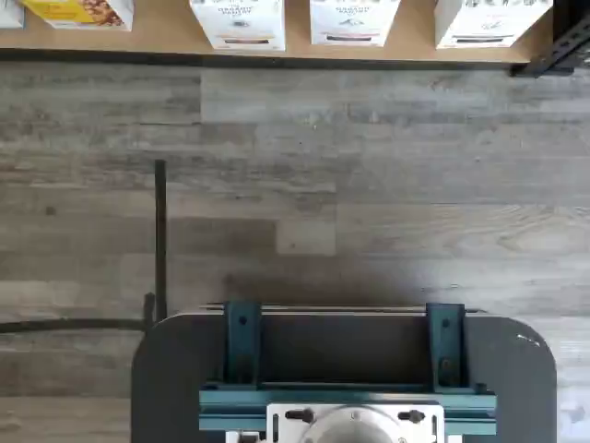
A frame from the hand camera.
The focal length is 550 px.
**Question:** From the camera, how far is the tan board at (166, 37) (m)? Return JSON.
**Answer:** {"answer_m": 0.925}

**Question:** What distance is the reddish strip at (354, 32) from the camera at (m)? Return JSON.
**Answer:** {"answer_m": 0.848}

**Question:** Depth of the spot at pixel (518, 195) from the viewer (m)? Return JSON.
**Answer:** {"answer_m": 0.983}

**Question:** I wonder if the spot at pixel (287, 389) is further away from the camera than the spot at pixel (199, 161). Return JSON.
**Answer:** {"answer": false}

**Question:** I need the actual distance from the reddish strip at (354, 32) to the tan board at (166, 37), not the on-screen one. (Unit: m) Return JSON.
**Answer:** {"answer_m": 0.314}

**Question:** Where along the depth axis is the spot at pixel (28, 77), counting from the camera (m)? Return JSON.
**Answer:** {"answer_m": 1.004}

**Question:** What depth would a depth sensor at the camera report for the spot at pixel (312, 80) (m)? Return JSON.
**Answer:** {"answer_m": 0.995}

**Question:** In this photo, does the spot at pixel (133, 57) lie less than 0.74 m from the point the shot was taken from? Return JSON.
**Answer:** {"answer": false}

